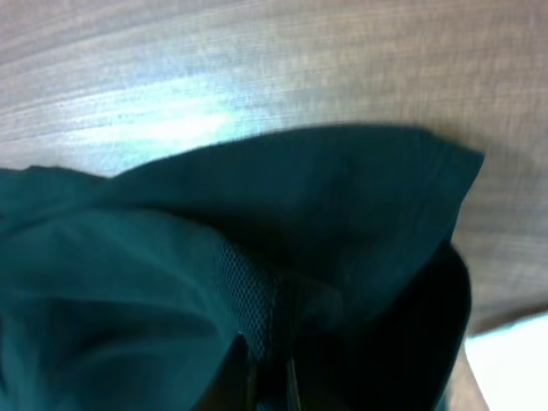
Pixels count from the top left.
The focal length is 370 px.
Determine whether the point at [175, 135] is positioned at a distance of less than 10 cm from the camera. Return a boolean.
false
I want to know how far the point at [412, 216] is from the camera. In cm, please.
18.1 cm
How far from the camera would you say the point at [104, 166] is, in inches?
11.7 in
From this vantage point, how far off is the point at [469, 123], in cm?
17.6 cm
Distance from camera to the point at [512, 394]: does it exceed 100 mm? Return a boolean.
true
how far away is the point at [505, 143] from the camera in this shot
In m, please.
0.170 m
